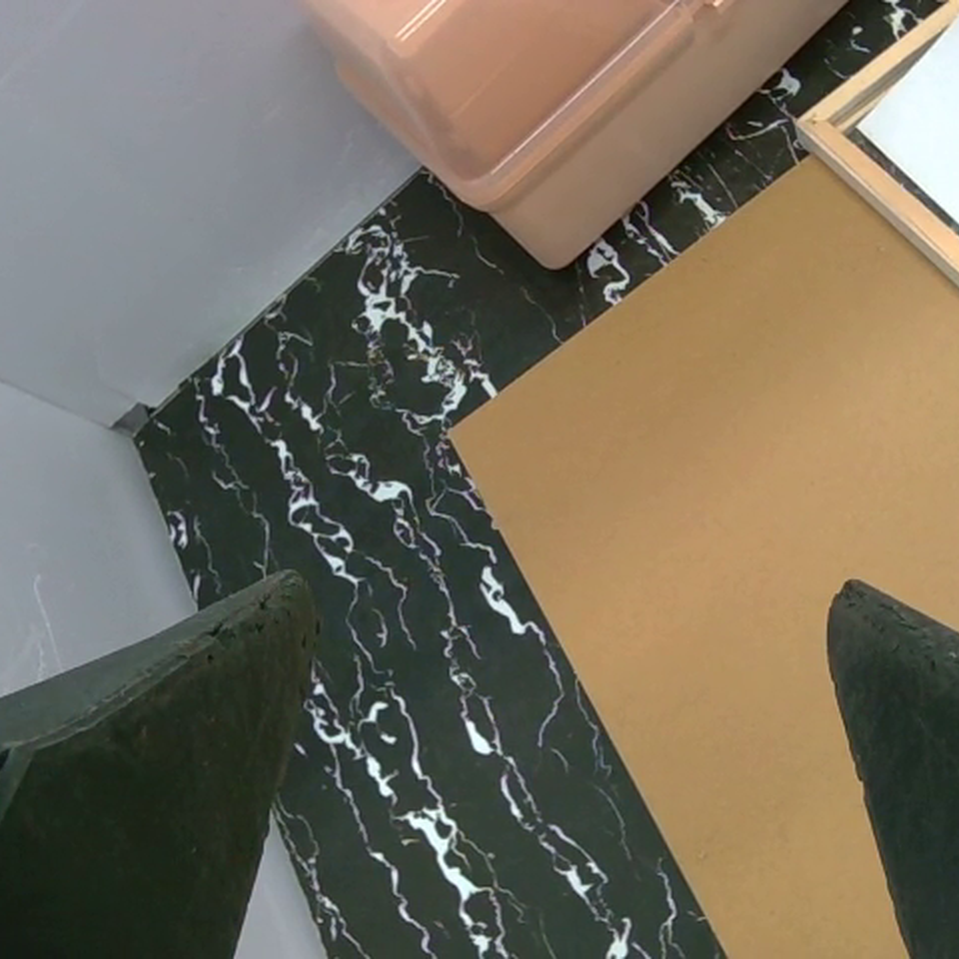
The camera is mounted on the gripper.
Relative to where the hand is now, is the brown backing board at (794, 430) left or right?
Looks like right.
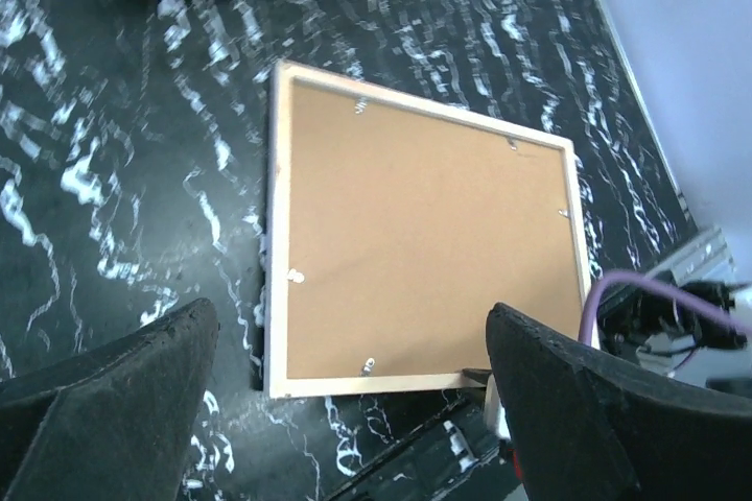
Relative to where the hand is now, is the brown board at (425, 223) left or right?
Looks like right.
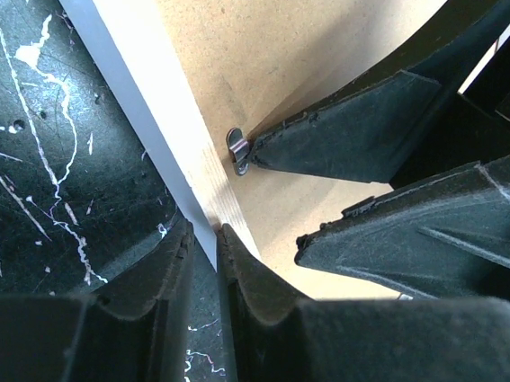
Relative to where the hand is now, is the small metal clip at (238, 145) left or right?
Looks like right.
